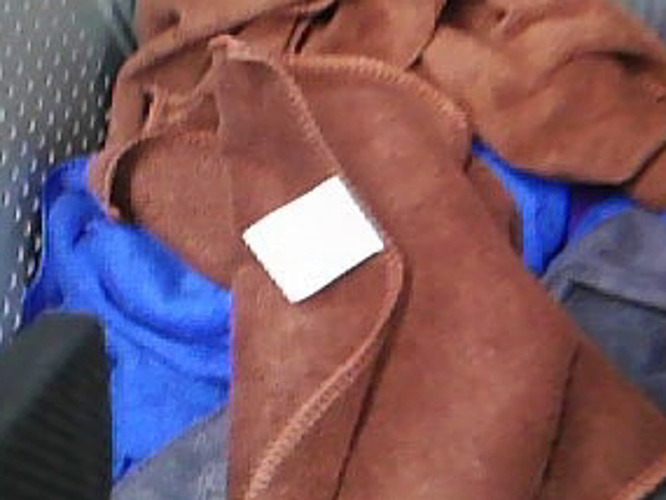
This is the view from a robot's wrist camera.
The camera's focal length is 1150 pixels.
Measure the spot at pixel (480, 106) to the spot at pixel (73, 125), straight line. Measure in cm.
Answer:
Looks like 15.5 cm.
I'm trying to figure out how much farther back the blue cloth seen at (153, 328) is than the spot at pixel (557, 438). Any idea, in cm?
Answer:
Something like 5.7 cm.
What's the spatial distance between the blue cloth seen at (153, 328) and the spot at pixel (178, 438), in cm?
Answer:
Best guess: 4.2 cm.
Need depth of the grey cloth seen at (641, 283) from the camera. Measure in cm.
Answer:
It's about 38.2 cm away.
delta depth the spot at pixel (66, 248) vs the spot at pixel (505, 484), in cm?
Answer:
Looks like 8.3 cm.
